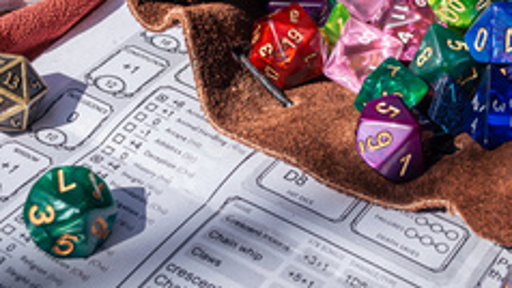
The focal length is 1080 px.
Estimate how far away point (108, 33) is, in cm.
30.4
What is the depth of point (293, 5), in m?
0.28
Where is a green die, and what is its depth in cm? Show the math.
Location: (69, 211)
Edges: (50, 252), (89, 170)
Size in pixels = √((89 − 50)² + (252 − 170)²) = 91 px
True size ≈ 2.0 cm
Distance = focal length × true size / size in pixels = 1080 × 2.0 / 91 = 23.7 cm
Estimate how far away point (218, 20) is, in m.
0.27
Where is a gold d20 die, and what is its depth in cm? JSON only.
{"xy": [1, 91], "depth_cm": 26.7}
